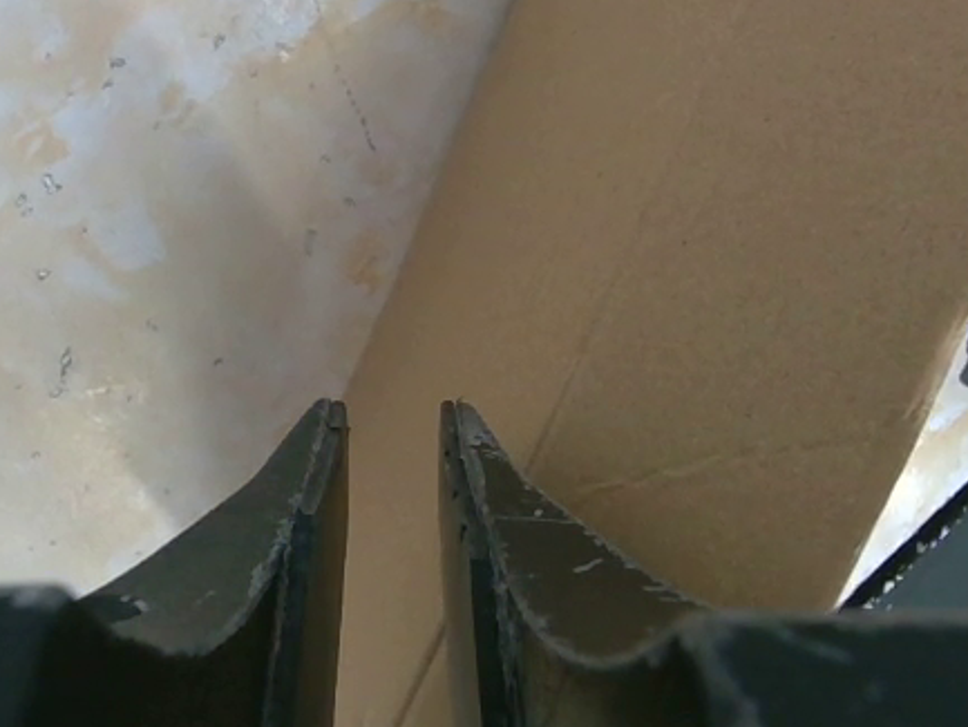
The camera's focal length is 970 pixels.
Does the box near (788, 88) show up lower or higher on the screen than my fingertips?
Higher
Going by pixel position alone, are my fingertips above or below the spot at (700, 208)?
Below
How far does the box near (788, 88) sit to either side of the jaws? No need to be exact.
Right by 6 centimetres
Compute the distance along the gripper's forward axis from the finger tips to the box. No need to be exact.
~3 centimetres
